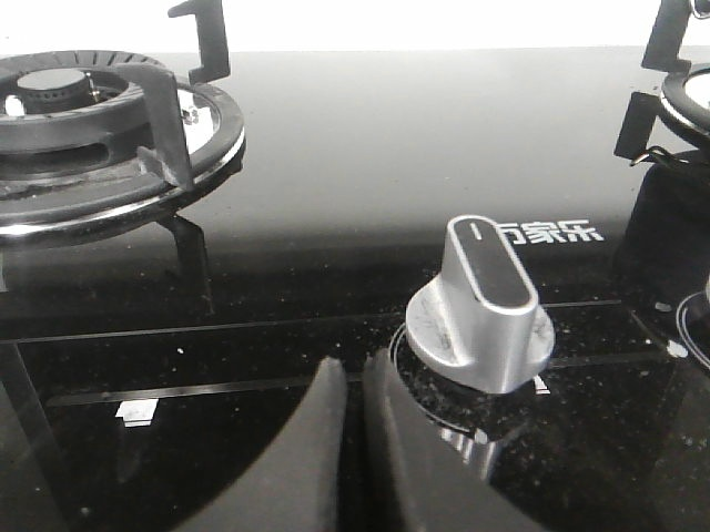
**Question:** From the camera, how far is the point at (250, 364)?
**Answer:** 0.177 metres

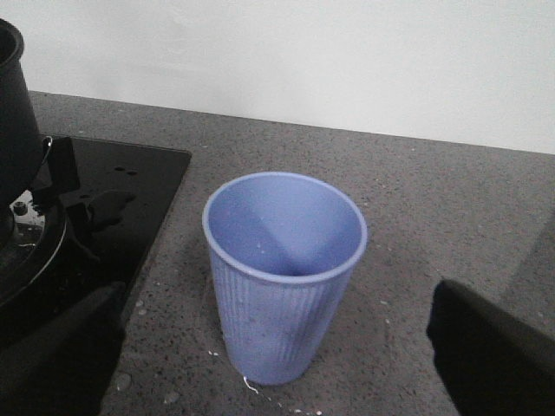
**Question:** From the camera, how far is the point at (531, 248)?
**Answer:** 0.384 metres

